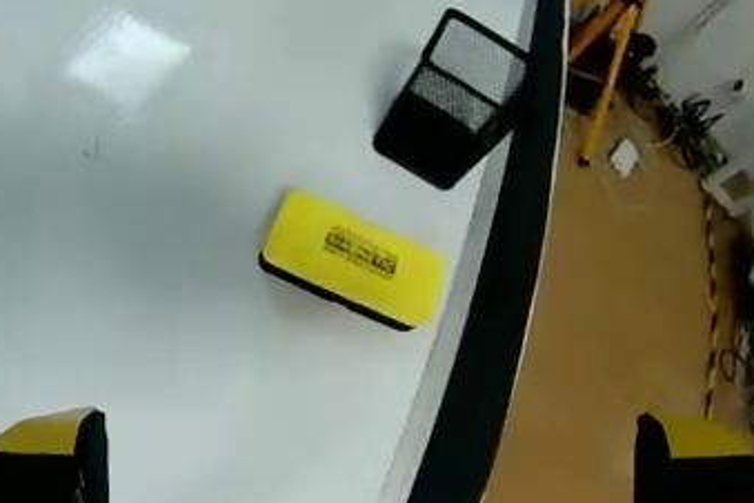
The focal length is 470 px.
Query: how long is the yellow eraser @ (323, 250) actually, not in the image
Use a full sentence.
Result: The actual length of the yellow eraser @ (323, 250) is close to 0.111 m.
